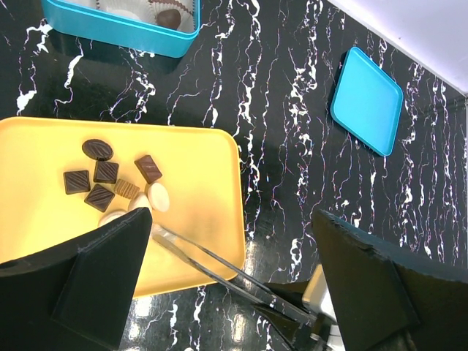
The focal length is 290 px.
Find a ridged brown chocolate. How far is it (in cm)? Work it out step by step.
Location: (98, 150)
Opposite edges: (84, 143), (111, 157)
Size in the image = √((111 − 84)² + (157 − 143)²) = 30 px
True size ≈ 3.5 cm
Depth = focal length × true size / size in the image = 290 × 3.5 / 30 = 33.8 cm
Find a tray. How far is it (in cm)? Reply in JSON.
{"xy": [197, 159], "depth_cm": 41.8}
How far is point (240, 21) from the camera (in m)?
0.49
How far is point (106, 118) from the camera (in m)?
0.37
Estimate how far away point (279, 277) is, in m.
0.46
